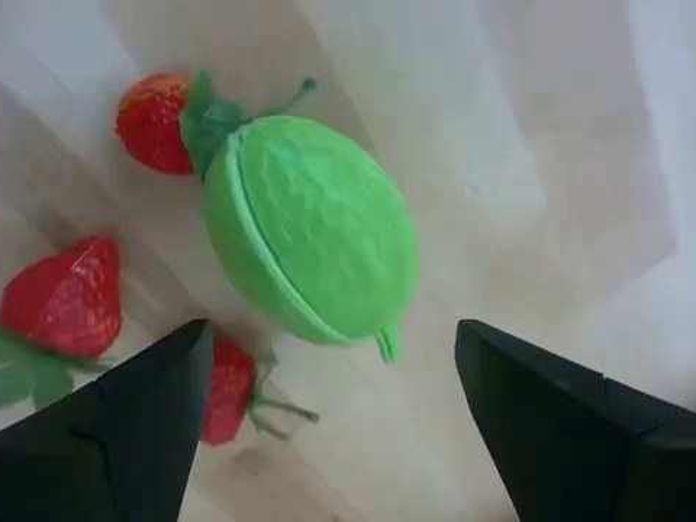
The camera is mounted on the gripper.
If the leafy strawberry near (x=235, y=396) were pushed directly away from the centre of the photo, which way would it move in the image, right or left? Left.
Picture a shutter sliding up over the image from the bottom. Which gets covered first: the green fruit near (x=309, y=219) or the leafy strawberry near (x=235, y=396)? The leafy strawberry.
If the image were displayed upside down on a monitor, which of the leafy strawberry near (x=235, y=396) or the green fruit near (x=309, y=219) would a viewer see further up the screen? The leafy strawberry.
